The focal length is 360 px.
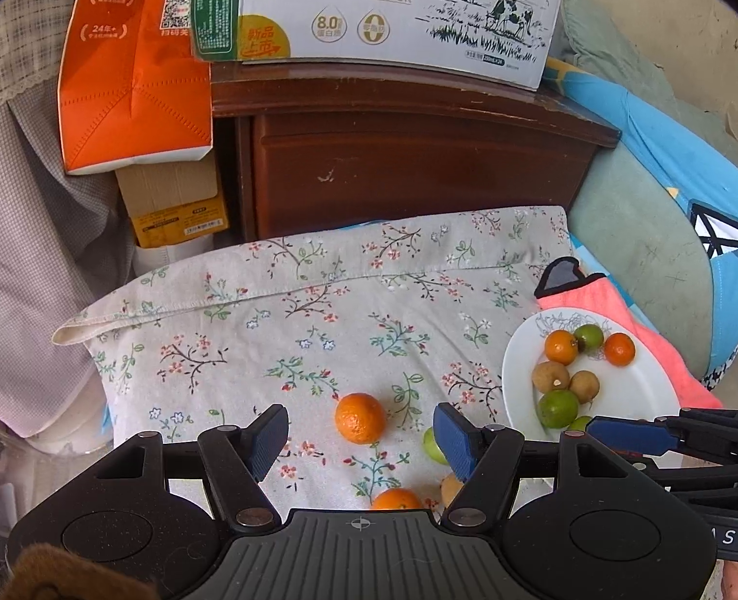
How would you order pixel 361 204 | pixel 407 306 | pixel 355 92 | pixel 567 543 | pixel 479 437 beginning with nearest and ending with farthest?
pixel 567 543, pixel 479 437, pixel 355 92, pixel 407 306, pixel 361 204

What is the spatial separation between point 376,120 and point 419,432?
250 millimetres

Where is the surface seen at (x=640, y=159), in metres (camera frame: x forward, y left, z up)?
(0.355, -0.359, 0.193)

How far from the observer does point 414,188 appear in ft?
1.159

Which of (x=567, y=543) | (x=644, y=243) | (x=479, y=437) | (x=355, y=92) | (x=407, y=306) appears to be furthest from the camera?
(x=644, y=243)

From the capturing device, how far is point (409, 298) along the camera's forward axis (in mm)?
327

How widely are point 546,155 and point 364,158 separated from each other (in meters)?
0.233

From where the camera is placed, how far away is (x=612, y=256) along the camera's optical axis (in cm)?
43.5

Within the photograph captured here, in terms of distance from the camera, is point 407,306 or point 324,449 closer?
point 324,449

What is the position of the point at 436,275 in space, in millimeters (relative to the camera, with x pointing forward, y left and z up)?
(359, -68, 25)

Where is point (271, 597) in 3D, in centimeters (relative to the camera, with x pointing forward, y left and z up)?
(3.7, 1.4, -4.1)

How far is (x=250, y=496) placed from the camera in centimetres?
6.2

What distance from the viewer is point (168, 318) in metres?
0.271

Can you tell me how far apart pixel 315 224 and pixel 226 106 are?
0.487 feet

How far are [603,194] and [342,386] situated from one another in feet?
1.487

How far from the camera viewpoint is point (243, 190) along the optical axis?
0.982ft

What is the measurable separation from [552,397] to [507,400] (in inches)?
1.36

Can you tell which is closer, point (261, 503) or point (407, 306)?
point (261, 503)

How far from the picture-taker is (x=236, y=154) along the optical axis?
0.283 metres

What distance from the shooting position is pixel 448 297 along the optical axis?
1.100 ft

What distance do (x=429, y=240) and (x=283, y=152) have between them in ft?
0.533

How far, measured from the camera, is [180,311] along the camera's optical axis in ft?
0.909
